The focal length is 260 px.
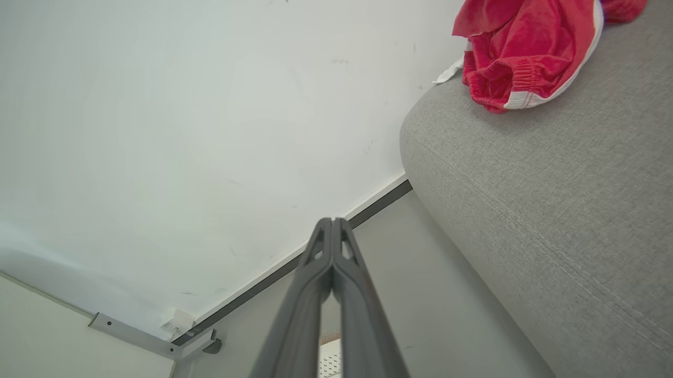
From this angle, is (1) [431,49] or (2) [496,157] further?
(1) [431,49]

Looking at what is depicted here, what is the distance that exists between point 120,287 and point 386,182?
1.00 metres

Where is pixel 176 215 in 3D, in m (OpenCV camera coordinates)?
(-0.481, 0.021, 0.771)

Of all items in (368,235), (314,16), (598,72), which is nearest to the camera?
(598,72)

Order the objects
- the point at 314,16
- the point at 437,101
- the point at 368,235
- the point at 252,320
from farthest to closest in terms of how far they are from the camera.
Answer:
1. the point at 252,320
2. the point at 368,235
3. the point at 314,16
4. the point at 437,101

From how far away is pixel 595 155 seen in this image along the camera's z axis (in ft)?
0.59

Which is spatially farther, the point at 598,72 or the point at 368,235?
the point at 368,235

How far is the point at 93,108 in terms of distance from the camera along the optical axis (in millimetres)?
587

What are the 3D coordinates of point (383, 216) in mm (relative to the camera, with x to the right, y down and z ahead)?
(151, 24, 834)

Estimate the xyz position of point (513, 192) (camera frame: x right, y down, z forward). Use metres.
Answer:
(0.159, -0.014, 0.228)

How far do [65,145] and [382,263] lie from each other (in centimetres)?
87.8

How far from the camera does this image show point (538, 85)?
0.20 meters

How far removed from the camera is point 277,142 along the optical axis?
0.69 metres

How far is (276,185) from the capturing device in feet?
2.49

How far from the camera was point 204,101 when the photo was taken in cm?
61.5

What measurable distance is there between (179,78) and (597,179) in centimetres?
73.7

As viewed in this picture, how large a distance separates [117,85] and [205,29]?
24.6cm

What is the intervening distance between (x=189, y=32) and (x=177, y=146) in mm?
269

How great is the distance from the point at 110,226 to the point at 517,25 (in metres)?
1.03

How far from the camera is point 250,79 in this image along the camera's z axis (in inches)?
23.77

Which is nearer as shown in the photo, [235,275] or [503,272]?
[503,272]

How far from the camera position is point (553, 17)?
204 millimetres

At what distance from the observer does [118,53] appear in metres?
0.54
